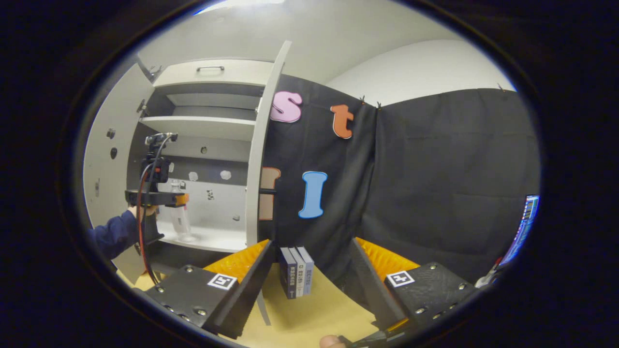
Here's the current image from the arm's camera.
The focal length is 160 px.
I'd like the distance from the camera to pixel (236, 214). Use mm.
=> 663
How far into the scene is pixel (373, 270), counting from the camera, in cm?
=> 8.4
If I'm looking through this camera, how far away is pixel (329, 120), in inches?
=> 34.5
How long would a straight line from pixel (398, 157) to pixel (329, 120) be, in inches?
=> 19.1
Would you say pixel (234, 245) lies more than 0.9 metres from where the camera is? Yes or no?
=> no
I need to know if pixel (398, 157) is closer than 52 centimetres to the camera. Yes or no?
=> no
